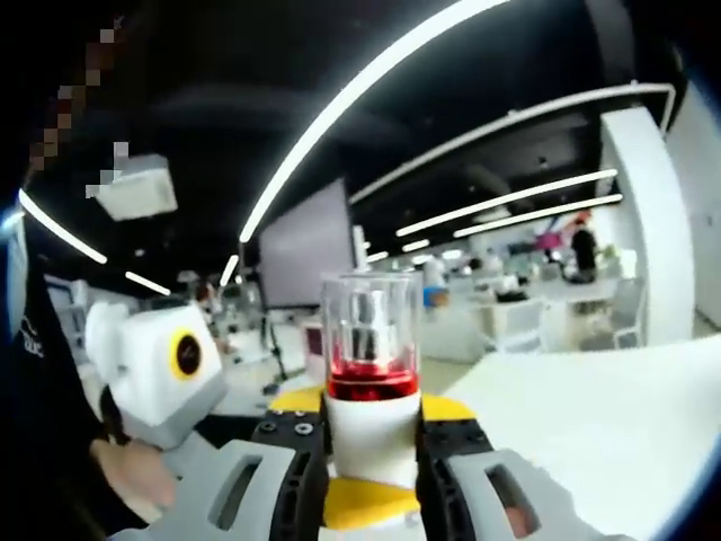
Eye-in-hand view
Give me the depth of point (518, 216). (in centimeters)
440.6
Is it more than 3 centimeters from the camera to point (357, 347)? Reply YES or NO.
YES.
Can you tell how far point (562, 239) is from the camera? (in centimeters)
370.3
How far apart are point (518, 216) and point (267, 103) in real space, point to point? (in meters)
5.015
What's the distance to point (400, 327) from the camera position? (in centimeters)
8.3
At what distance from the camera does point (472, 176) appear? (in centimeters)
348.6
